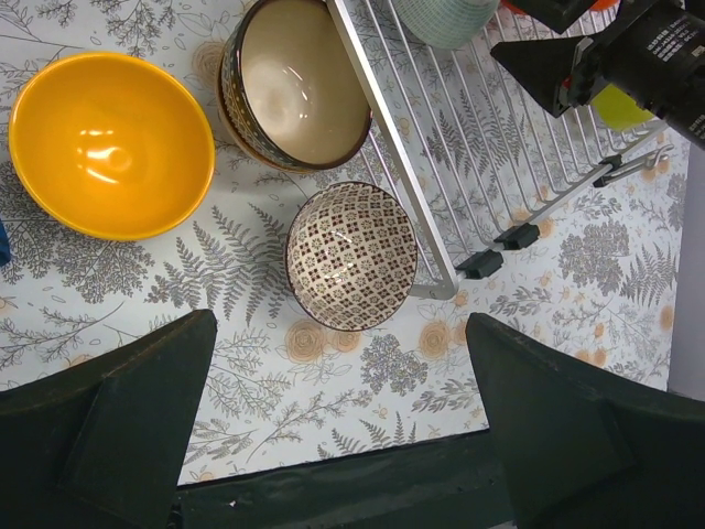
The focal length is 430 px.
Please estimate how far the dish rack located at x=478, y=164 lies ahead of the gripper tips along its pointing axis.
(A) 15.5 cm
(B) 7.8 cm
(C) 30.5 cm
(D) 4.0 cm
(C)
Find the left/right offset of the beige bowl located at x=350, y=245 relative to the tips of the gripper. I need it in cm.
right by 0.6 cm
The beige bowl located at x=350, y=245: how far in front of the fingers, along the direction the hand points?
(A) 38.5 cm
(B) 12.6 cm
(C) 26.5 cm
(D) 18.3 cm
(D)
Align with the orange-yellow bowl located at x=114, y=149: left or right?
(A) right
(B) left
(B)
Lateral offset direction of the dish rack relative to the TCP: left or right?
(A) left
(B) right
(B)
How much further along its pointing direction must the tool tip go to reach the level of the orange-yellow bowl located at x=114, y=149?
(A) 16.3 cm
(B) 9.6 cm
(A)
